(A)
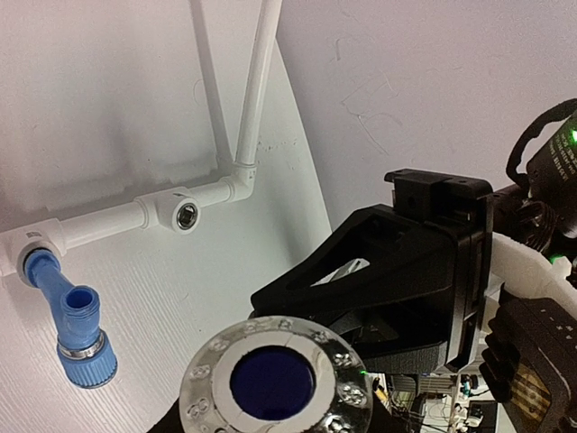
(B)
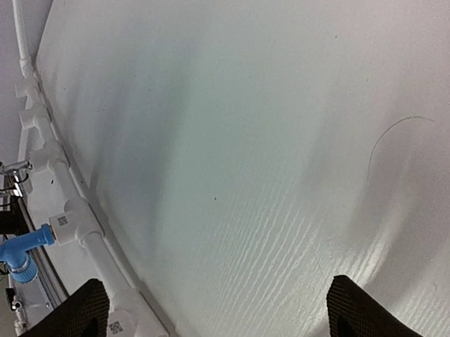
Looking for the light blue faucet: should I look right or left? left
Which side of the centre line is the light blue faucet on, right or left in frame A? left
